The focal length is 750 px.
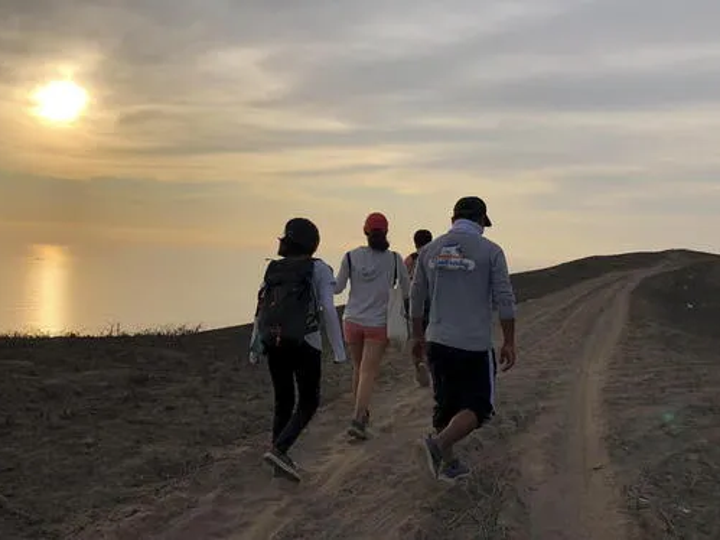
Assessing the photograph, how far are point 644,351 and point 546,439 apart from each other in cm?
692

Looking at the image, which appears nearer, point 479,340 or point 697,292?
point 479,340

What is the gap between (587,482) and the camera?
644 cm

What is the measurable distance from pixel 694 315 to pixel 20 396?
1650cm

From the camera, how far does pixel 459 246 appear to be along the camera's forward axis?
19.7 feet

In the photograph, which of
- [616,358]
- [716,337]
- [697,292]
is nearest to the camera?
[616,358]

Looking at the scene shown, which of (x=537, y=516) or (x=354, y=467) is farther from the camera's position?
(x=354, y=467)

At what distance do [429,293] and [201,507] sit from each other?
2535mm

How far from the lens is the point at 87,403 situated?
31.9 ft

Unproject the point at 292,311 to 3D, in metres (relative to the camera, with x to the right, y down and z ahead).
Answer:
(-0.56, 0.34, 6.23)

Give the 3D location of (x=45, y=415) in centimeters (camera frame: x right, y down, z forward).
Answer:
(-375, 173, 895)

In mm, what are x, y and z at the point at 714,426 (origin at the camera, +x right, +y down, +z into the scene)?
(3826, 1688, 8075)

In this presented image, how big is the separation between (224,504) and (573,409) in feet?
15.7

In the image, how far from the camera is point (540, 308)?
21672 mm

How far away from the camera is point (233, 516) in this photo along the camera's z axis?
19.1 ft

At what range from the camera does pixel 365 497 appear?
6148 millimetres

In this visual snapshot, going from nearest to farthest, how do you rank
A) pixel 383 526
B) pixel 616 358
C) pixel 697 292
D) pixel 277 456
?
pixel 383 526 < pixel 277 456 < pixel 616 358 < pixel 697 292

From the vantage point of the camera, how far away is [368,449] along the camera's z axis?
24.9ft

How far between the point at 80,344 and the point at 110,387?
174 inches

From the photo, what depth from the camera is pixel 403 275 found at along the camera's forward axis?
8038 millimetres

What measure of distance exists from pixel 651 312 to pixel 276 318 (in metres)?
15.7

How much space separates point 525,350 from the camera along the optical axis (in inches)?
563

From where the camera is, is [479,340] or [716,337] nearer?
[479,340]
